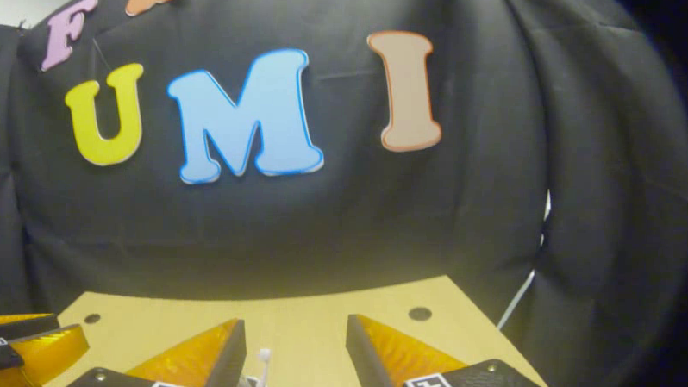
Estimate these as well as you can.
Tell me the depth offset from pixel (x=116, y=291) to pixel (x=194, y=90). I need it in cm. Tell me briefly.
-10.1 cm, approximately.
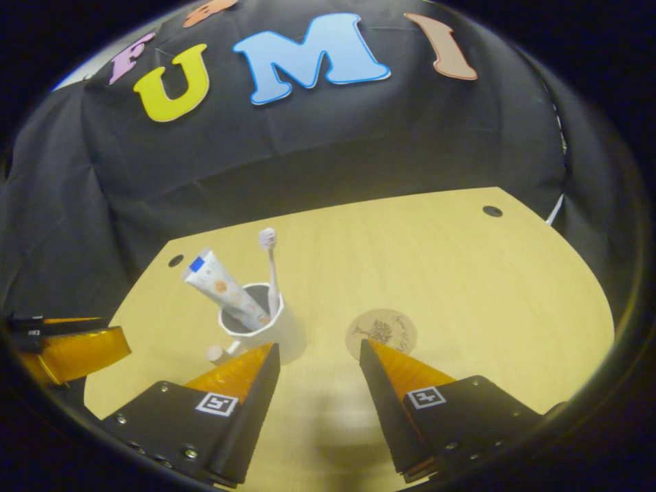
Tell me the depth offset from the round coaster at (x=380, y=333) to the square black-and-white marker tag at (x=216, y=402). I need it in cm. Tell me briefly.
-20.3 cm, approximately.
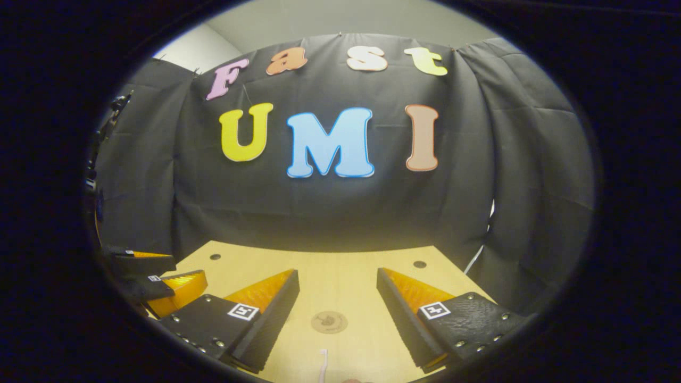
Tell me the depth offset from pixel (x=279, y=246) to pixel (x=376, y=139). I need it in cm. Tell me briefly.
-10.3 cm, approximately.
